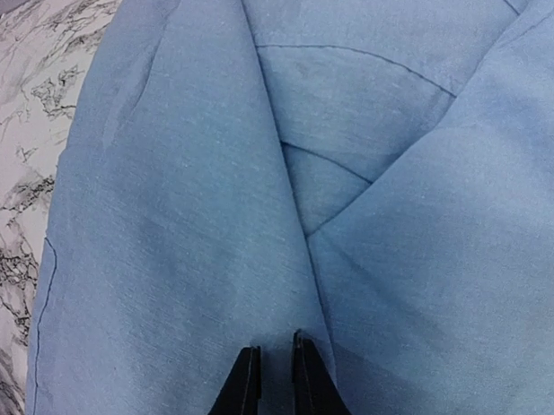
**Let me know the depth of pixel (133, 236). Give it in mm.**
Estimated at 120mm.

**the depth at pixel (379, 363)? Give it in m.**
Estimated at 0.087m.

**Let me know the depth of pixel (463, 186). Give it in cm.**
Looks like 8.5cm.

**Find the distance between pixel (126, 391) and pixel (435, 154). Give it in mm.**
Looks like 150mm.

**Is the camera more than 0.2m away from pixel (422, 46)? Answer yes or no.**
No.

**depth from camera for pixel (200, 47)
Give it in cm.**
Pixel (200, 47) sits about 12.4cm away.

